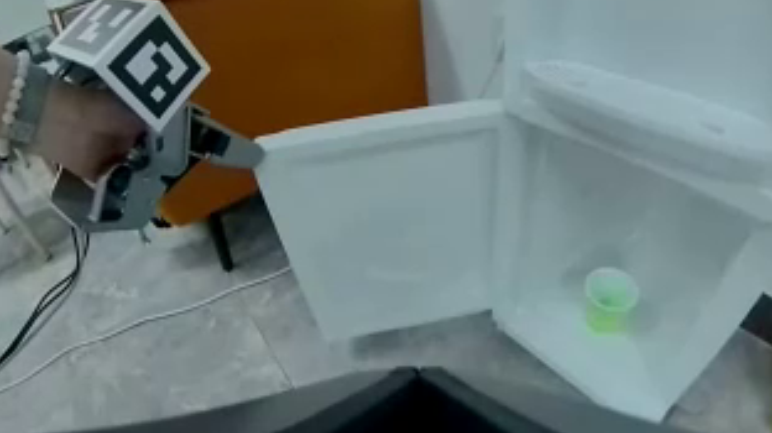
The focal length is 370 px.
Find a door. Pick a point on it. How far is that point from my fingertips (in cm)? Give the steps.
Where the fingertips would meet: pixel (399, 362), depth ≈ 10.7 cm
Door: pixel (387, 221), depth ≈ 42.4 cm
Ahead = object depth - fingertip depth = 42.4 - 10.7 = 31.7 cm
Right of the fingertips ≈ -3.4 cm
Down from the fingertips ≈ -1.4 cm
Straight-line distance = √(ahead² + right² + down²) = √(31.7² + (-3.4)² + (-1.4)²) = 31.9 cm
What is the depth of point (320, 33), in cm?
67.8
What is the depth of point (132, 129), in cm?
21.8
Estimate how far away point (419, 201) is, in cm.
42.2
